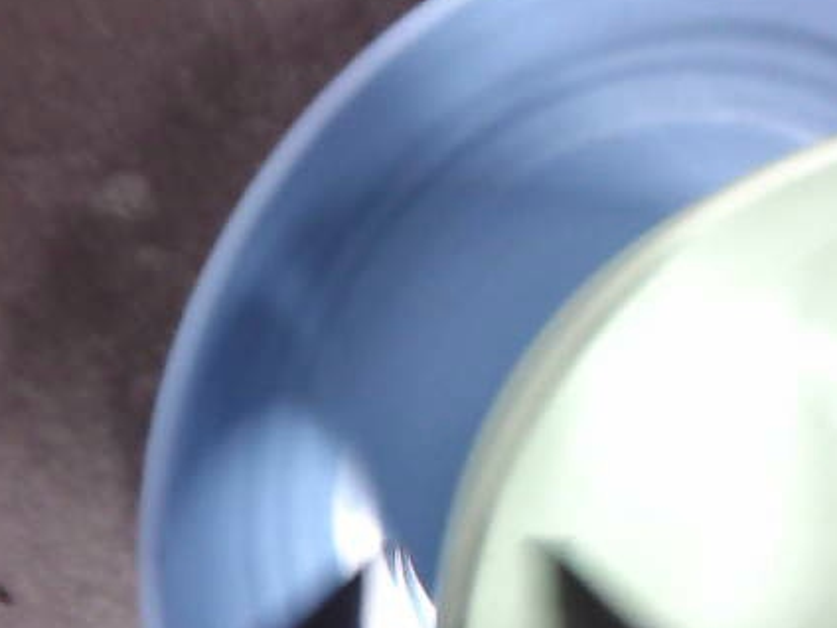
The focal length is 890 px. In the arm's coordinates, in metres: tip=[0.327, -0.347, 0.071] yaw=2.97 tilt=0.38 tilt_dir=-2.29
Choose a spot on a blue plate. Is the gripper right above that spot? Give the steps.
Blue plate: at (658, 48)
Where the gripper would land: (472, 565)
Offset right in the image ~ 0.042 m
Offset up in the image ~ 0.083 m
Image right, in the arm's axes = (cos(yaw), sin(yaw)) = (cos(2.97), sin(2.97)) = (-0.985, 0.171)
Image up, in the arm's axes = (-sin(yaw), cos(yaw)) = (-0.171, -0.985)
Move = offset right * image right + offset up * image up = 0.042 * (-0.985, 0.171) + 0.083 * (-0.171, -0.985) = (-0.056, -0.075) m
Target = tip + move = (0.327, -0.347) + (-0.056, -0.075) = (0.271, -0.422) m
Distance to move = sqrt((-0.056)**2 + (-0.075)**2) = 0.094 m
Lined up (within 0.02 m)? 0.094 >= 0.02, so no
